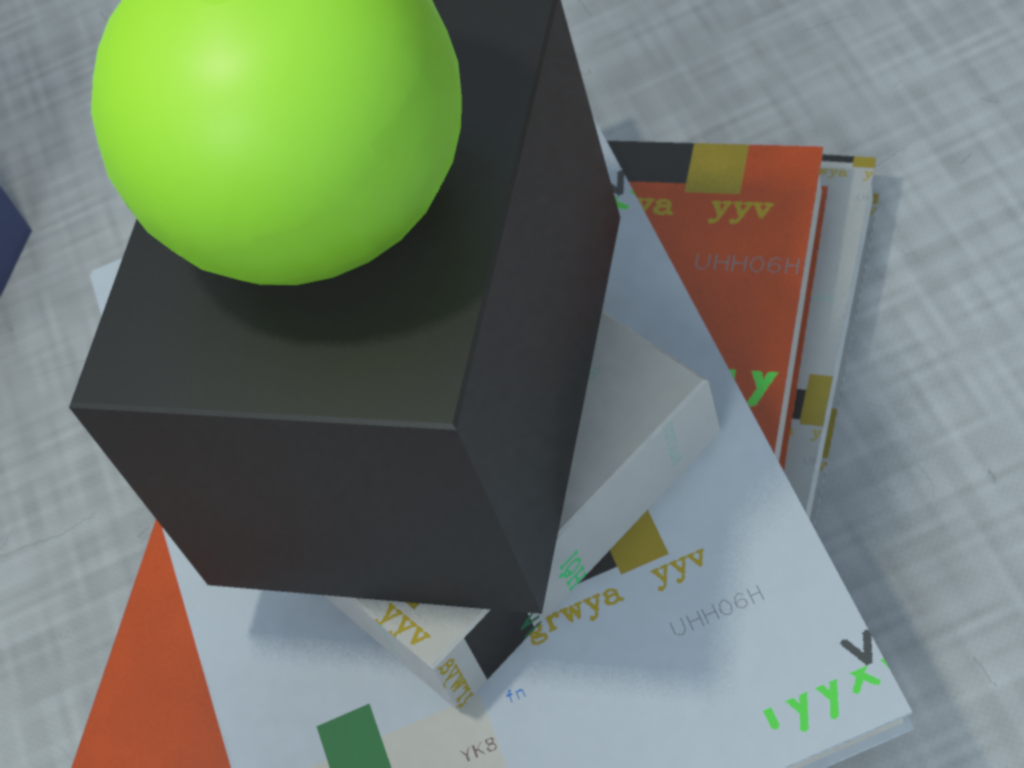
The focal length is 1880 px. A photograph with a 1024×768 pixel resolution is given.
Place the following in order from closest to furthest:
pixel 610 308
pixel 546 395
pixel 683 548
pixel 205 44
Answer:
pixel 205 44, pixel 546 395, pixel 683 548, pixel 610 308

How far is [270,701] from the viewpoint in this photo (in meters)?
0.44

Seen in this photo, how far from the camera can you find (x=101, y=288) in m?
0.52

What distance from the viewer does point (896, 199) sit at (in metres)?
0.53

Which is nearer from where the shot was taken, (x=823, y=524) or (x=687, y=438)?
(x=687, y=438)

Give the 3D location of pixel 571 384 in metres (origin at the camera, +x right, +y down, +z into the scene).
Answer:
(0.013, 0.000, 0.423)

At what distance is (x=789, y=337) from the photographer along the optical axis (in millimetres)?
474

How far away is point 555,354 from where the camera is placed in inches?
16.07

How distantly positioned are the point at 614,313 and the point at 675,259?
29 millimetres

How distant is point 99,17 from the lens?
64.7 cm

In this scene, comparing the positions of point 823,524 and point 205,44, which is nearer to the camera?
point 205,44

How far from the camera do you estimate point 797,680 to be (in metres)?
0.41

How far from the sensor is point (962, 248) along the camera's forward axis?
52.0 centimetres

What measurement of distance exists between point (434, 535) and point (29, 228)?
26.7 cm

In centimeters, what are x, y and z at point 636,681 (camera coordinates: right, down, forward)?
(2.8, 6.7, 42.2)

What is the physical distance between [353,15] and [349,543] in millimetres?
120

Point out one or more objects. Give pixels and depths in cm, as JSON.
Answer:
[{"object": "box", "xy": [385, 363], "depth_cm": 35.4}]

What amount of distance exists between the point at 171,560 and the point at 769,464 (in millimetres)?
154
